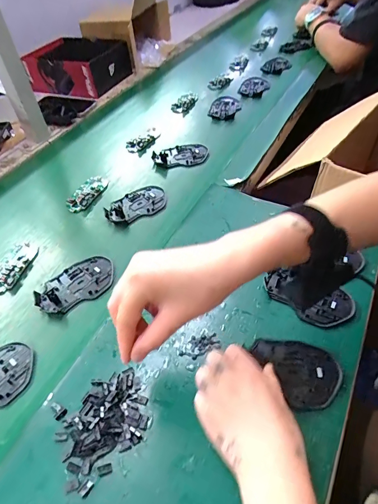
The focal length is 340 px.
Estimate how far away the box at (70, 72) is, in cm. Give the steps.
Opposite edges: (23, 64), (132, 71)
Actual span ≈ 31.8 cm
Span in pixels = √((132 − 23)² + (71 − 64)²) = 109 px
Distance = focal length × actual span / span in pixels = 340 × 31.8 / 109 = 99.2 cm
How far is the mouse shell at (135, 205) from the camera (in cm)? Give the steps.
Opposite edges: (105, 217), (165, 194)
Actual span ≈ 11.6 cm
Span in pixels = √((165 − 105)² + (217 − 194)²) = 64 px
Distance = focal length × actual span / span in pixels = 340 × 11.6 / 64 = 61.6 cm
